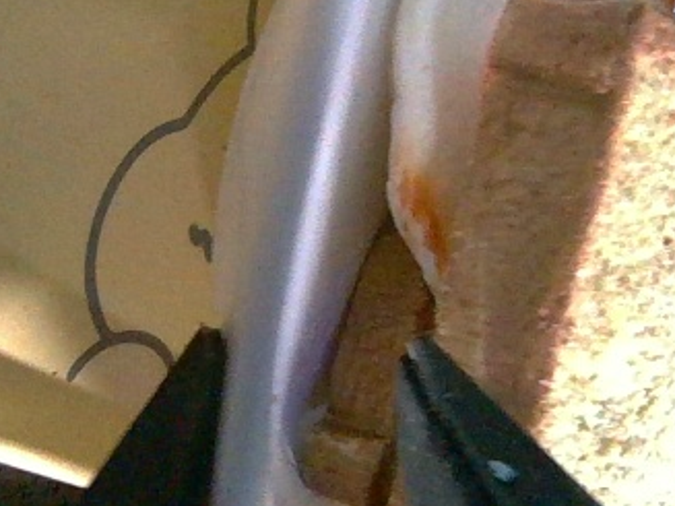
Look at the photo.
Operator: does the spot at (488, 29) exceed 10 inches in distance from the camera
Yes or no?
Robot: No.
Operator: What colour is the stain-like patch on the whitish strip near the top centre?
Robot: Orange
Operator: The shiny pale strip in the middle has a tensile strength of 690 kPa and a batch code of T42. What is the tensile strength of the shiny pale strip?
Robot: 690 kPa
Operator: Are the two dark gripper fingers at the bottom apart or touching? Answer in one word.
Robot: Apart
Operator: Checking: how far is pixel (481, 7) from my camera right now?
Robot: Approx. 4.5 inches.
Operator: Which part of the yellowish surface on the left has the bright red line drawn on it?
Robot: The line is dark grey, not red
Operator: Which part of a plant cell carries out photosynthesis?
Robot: The chloroplast
